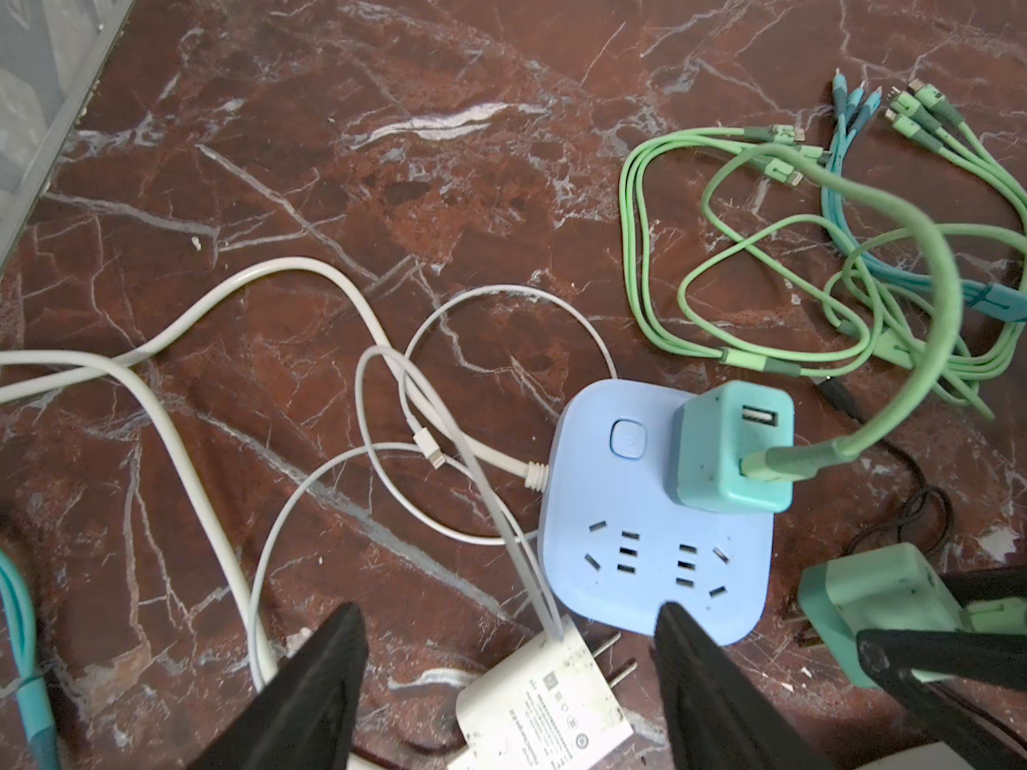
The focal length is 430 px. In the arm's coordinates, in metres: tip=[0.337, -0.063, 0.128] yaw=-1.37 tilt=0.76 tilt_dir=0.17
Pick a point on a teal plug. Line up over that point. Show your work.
Teal plug: at (728, 453)
Where the gripper would land: (498, 572)
Gap right in the image ≈ 0.076 m
Gap up in the image ≈ 0.042 m
Image right, in the arm's axes = (cos(yaw), sin(yaw)) = (cos(-1.37), sin(-1.37)) = (0.199, -0.980)
Image up, in the arm's axes = (-sin(yaw), cos(yaw)) = (0.980, 0.199)
Move = gap right × image right + gap up × image up = 0.076 × (0.199, -0.980) + 0.042 × (0.980, 0.199) = (0.056, -0.066) m
Goal = tip + move = (0.337, -0.063) + (0.056, -0.066) = (0.393, -0.129) m
Length of the move = √(0.056² + (-0.066)²) = 0.087 m
Lined up already (within 0.02 m)? 0.087 ≥ 0.02, so no
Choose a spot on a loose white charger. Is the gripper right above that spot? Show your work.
Loose white charger: at (542, 699)
Where the gripper would land: (498, 572)
Gap right in the image ≈ 0.017 m
Gap up in the image ≈ -0.042 m
Image right, in the arm's axes = (cos(yaw), sin(yaw)) = (cos(-1.37), sin(-1.37)) = (0.199, -0.980)
Image up, in the arm's axes = (-sin(yaw), cos(yaw)) = (0.980, 0.199)
Move = gap right × image right + gap up × image up = 0.017 × (0.199, -0.980) + (-0.042) × (0.980, 0.199) = (-0.038, -0.025) m
Goal = tip + move = (0.337, -0.063) + (-0.038, -0.025) = (0.299, -0.088) m
Length of the move = √((-0.038)² + (-0.025)²) = 0.045 m
Lined up (within 0.02 m)? 0.045 ≥ 0.02, so no
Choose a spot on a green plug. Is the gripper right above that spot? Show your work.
Green plug: at (869, 600)
Where the gripper would land: (498, 572)
Gap right in the image ≈ 0.149 m
Gap up in the image ≈ -0.008 m
Image right, in the arm's axes = (cos(yaw), sin(yaw)) = (cos(-1.37), sin(-1.37)) = (0.199, -0.980)
Image up, in the arm's axes = (-sin(yaw), cos(yaw)) = (0.980, 0.199)
Move = gap right × image right + gap up × image up = 0.149 × (0.199, -0.980) + (-0.008) × (0.980, 0.199) = (0.022, -0.148) m
Goal = tip + move = (0.337, -0.063) + (0.022, -0.148) = (0.359, -0.211) m
Length of the move = √(0.022² + (-0.148)²) = 0.150 m
Lined up (within 0.02 m)? 0.150 ≥ 0.02, so no
